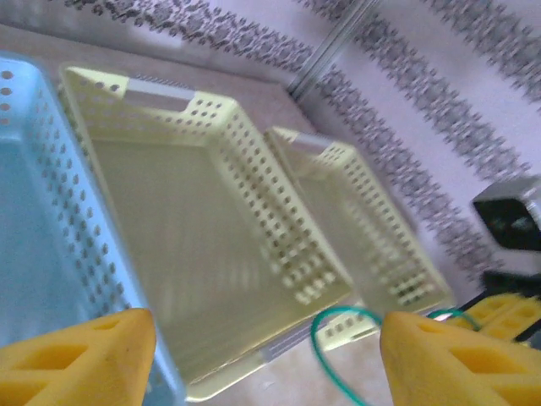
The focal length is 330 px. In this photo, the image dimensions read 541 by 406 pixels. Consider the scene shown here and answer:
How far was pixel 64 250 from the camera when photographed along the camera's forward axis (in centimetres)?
26.5

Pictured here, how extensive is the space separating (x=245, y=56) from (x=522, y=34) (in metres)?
0.481

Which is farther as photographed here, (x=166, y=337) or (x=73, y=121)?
(x=166, y=337)

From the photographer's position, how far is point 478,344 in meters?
0.071

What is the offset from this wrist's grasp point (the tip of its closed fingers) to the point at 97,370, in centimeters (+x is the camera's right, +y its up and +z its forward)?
(-3.4, 0.2, -2.9)

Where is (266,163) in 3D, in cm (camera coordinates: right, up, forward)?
(0.2, 5.1, 40.1)

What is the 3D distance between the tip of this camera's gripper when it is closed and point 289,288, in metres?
0.299

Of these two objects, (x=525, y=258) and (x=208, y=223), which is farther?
(x=525, y=258)

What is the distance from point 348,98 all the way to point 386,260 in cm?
40.1

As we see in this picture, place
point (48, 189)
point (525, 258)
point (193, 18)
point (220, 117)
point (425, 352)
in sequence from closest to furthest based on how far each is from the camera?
point (425, 352)
point (48, 189)
point (220, 117)
point (193, 18)
point (525, 258)

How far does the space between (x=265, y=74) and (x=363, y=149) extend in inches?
10.90

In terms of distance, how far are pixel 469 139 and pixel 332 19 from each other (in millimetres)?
374

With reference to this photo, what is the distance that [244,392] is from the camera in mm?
290

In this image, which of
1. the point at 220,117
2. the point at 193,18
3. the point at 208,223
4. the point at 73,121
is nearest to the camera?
the point at 73,121

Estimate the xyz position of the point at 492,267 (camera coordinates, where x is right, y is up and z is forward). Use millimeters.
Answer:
(425, -115, 614)

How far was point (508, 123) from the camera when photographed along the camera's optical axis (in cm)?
57.3

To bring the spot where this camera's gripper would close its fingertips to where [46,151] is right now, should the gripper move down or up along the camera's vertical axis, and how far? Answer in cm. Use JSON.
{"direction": "up", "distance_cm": 7.9}

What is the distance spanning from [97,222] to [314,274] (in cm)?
22.5

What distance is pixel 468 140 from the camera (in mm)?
615

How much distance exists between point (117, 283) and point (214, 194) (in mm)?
216

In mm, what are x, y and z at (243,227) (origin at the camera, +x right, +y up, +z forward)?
(-27, -26, 412)

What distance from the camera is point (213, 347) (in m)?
0.297

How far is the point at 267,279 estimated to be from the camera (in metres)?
0.382

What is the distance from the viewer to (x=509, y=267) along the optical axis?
59.6 cm

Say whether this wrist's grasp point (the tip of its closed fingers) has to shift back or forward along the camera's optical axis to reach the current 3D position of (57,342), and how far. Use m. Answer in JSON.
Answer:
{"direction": "back", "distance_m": 0.022}

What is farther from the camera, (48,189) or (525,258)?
(525,258)

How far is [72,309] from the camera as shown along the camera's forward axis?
24.8 centimetres
